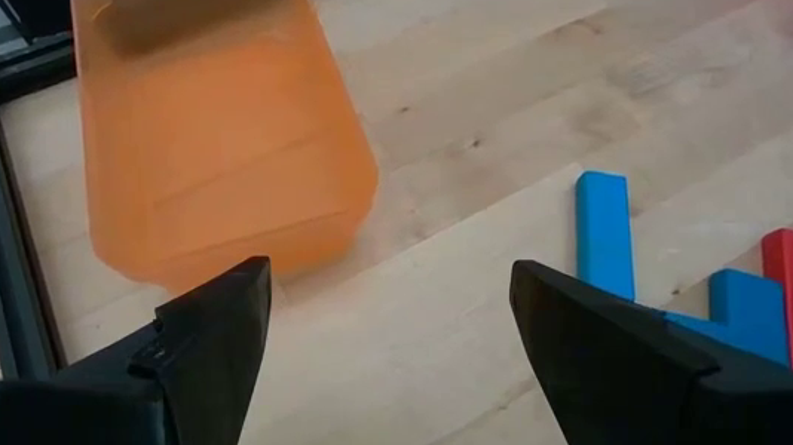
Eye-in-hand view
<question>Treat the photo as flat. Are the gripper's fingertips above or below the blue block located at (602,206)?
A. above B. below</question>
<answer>B. below</answer>
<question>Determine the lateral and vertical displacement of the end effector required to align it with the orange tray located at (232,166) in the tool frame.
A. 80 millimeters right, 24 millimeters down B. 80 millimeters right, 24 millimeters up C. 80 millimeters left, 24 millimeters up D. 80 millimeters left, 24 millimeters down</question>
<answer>D. 80 millimeters left, 24 millimeters down</answer>
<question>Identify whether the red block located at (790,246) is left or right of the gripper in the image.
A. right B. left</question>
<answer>A. right</answer>
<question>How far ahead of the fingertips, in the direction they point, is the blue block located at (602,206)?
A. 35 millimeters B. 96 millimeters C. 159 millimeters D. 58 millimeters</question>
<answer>C. 159 millimeters</answer>
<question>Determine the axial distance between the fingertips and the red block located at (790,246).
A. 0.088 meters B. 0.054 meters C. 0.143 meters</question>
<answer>C. 0.143 meters</answer>
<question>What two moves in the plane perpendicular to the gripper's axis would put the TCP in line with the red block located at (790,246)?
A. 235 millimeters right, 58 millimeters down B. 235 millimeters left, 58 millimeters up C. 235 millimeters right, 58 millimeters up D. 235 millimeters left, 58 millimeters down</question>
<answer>A. 235 millimeters right, 58 millimeters down</answer>
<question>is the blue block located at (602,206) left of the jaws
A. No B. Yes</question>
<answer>A. No</answer>
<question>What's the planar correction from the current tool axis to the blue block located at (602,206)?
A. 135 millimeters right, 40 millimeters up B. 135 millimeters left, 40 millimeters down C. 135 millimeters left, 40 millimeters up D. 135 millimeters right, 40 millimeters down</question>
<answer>D. 135 millimeters right, 40 millimeters down</answer>
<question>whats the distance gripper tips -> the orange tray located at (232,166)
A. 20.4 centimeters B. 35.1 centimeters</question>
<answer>A. 20.4 centimeters</answer>
